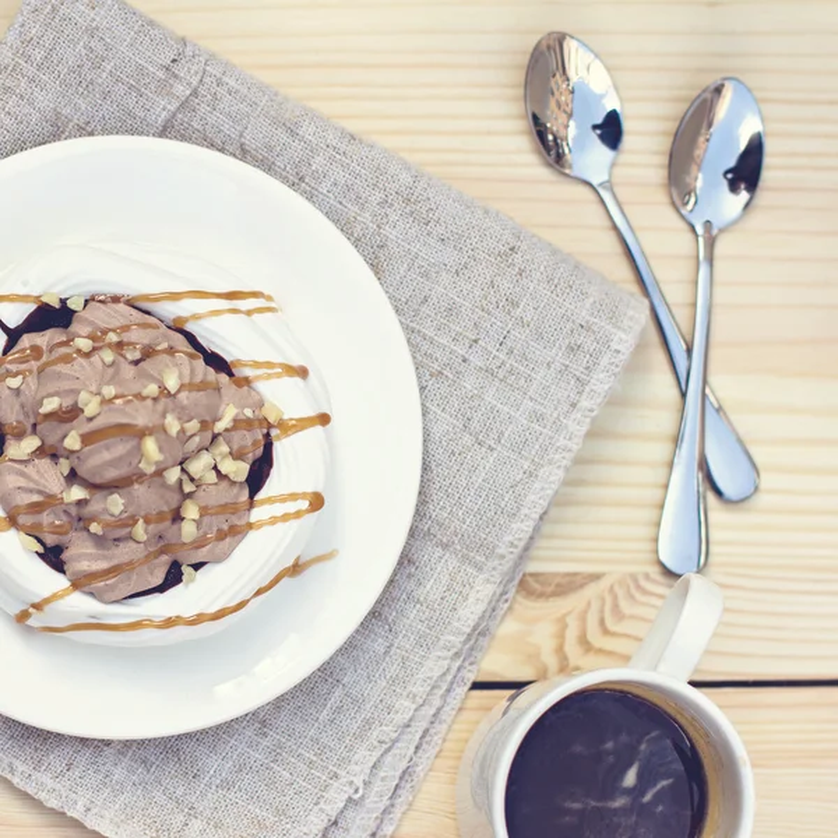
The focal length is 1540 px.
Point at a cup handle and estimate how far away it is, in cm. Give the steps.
Pixel: (682, 629)
Edges: (655, 671), (710, 581)
Size in pixels = √((710 - 655)² + (671 - 581)²) = 105 px
Actual size ≈ 2.9 cm
Distance = focal length · actual size / size in pixels = 1540 · 2.9 / 105 = 42.5 cm
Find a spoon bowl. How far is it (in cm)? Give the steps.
Pixel: (717, 155)
Edges: (701, 229), (732, 78)
Size in pixels = √((732 - 701)² + (229 - 78)²) = 154 px
Actual size ≈ 4.9 cm
Distance = focal length · actual size / size in pixels = 1540 · 4.9 / 154 = 49.0 cm
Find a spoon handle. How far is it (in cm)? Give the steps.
Pixel: (692, 444)
Edges: (680, 573), (708, 226)
Size in pixels = √((708 - 680)² + (573 - 226)²) = 348 px
Actual size ≈ 10.9 cm
Distance = focal length · actual size / size in pixels = 1540 · 10.9 / 348 = 48.2 cm
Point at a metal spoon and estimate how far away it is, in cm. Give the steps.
Pixel: (708, 212)
Edges: (679, 573), (725, 78)
Size in pixels = √((725 - 679)² + (573 - 78)²) = 497 px
Actual size ≈ 15.8 cm
Distance = focal length · actual size / size in pixels = 1540 · 15.8 / 497 = 49.0 cm
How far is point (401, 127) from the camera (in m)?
0.49
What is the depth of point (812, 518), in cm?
49.4
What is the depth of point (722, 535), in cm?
49.2
